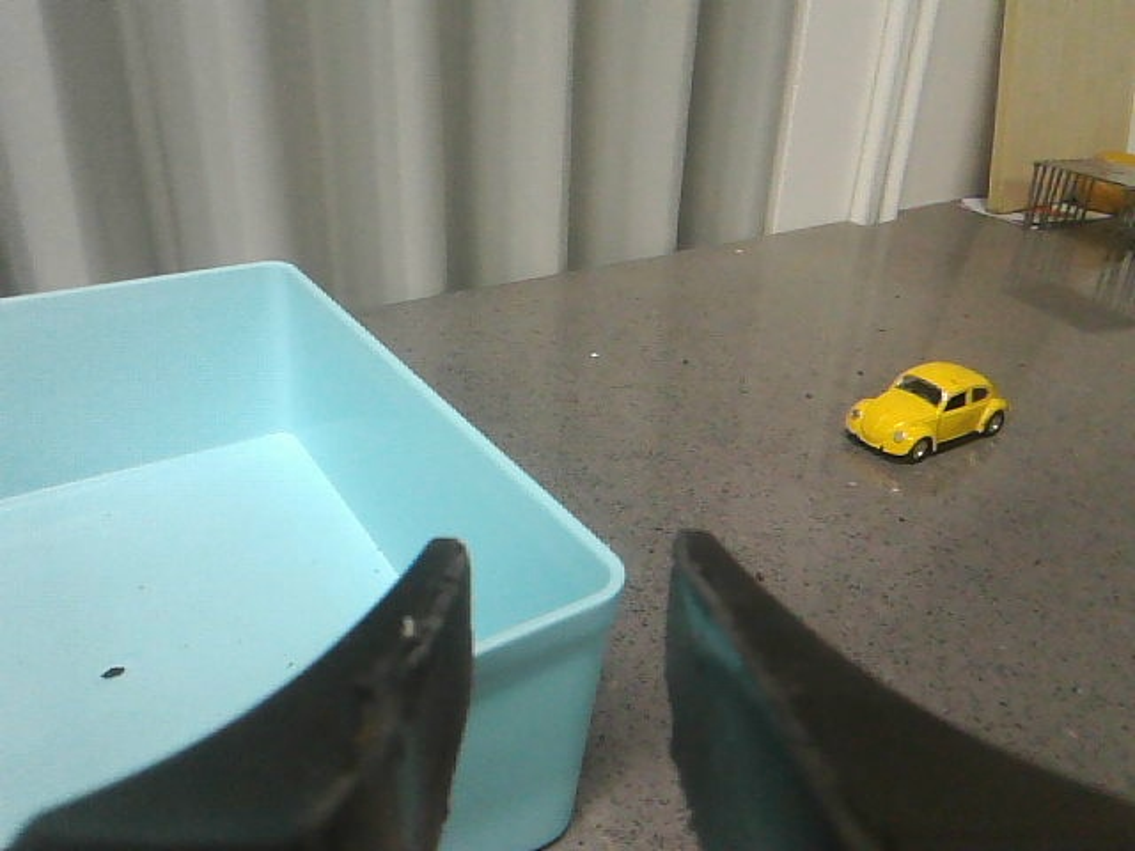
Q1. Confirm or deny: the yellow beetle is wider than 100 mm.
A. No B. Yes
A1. A. No

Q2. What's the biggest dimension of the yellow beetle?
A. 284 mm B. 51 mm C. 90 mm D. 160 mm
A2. C. 90 mm

